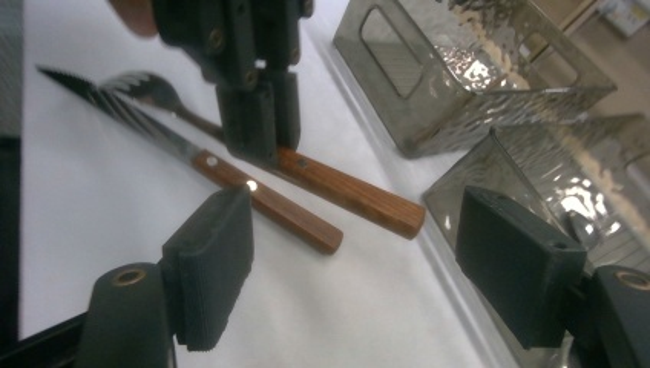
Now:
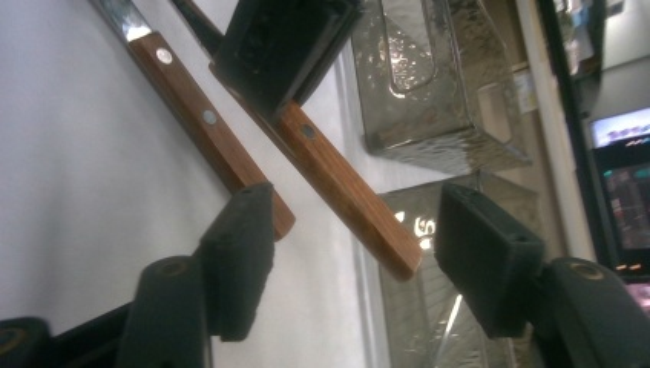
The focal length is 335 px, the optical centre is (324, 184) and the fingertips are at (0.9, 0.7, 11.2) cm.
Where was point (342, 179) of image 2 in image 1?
[334, 183]
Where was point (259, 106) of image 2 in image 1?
[262, 162]
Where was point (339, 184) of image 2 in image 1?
[332, 187]
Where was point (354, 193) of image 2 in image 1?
[347, 189]
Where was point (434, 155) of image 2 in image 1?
[475, 132]
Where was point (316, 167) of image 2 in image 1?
[313, 183]
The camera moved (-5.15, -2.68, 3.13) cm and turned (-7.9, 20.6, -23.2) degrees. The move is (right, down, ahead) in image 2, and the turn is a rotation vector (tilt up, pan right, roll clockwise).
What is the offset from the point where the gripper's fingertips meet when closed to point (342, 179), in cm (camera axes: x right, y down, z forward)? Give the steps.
In image 1: (334, 183)
Lens distortion: small
Without the rotation = (334, 183) rotated by (7.9, -20.6, 23.2) degrees = (222, 115)
Parallax in x = 222 - 342 = -120 px
Pixels from centre = 222 - 324 = -102 px
Depth = (focal length * move right - pixels from centre * move ahead) / parallax = (335 * (-5.15) - (-102) * 3.13) / (-120) = (-1725.25 - (-319.26)) / (-120) = -1405.99 / (-120) = 11.7 cm
Right of the camera = (x - centre x) * depth / focal length = (342 - 324) * 11.7 / 335 = 0.6 cm
Down from the camera = (y - centre y) * depth / focal length = (179 - 184) * 11.7 / 335 = -0.2 cm
Offset = (right, down, depth) - fingertips = (0.6, -0.2, 11.7) - (0.9, 0.7, 11.2) = (-0.3, -0.9, 0.5) cm
Between the fingers? maybe
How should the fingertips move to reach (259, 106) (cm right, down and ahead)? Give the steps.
In image 1: (262, 162)
Lens distortion: small
Without the rotation = (262, 162) rotated by (7.9, -20.6, 23.2) degrees = (149, 56)
Parallax in x = 149 - 259 = -110 px
Pixels from centre = 149 - 324 = -175 px
Depth = (focal length * move right - pixels from centre * move ahead) / parallax = (335 * (-5.15) - (-175) * 3.13) / (-110) = (-1725.25 - (-547.75)) / (-110) = -1177.5 / (-110) = 10.7 cm
Right of the camera = (x - centre x) * depth / focal length = (259 - 324) * 10.7 / 335 = -2.1 cm
Down from the camera = (y - centre y) * depth / focal length = (106 - 184) * 10.7 / 335 = -2.5 cm
Offset = (right, down, depth) - fingertips = (-2.1, -2.5, 10.7) - (0.9, 0.7, 11.2) = (-3.0, -3.2, -0.5) cm
Between the fingers? no
